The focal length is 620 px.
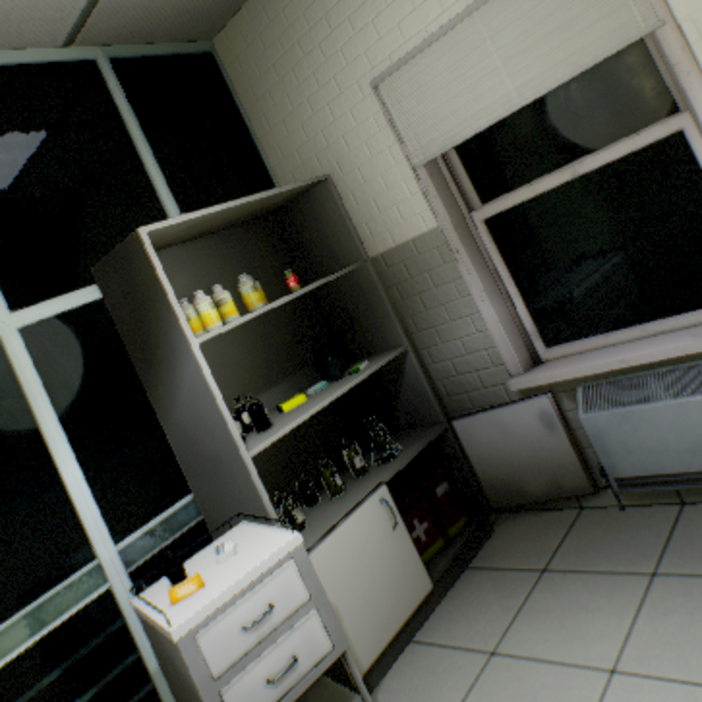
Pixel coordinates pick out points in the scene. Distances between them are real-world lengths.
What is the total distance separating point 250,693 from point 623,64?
2.71 meters

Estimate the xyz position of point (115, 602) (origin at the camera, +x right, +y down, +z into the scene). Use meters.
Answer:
(-0.99, 1.01, 2.77)

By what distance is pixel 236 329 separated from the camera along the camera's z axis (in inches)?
131

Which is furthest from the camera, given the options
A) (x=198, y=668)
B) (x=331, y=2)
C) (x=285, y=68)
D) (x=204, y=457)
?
(x=285, y=68)

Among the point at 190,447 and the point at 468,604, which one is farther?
the point at 468,604

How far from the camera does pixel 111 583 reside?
9.01 feet

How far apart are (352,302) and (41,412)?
167cm

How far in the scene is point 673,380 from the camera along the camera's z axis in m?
2.71

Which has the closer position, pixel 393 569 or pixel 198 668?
pixel 198 668

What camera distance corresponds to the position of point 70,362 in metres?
2.80

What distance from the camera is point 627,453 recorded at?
2.92m

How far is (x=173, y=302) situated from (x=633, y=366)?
2.04 m

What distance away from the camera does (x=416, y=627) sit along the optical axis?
3053mm

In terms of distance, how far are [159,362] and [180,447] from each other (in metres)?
0.42

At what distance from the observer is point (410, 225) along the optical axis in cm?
330

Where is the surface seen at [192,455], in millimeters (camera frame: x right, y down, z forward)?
(-716, 440, 2881)

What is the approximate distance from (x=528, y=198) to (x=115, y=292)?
2000 mm

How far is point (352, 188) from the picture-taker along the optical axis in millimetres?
3450

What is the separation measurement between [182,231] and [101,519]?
1291mm

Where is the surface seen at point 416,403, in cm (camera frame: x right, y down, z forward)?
(36, 26, 353)

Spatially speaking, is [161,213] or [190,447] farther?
[161,213]

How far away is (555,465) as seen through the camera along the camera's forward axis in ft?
10.6

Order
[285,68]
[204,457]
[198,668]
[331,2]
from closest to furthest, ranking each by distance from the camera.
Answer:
[198,668], [204,457], [331,2], [285,68]
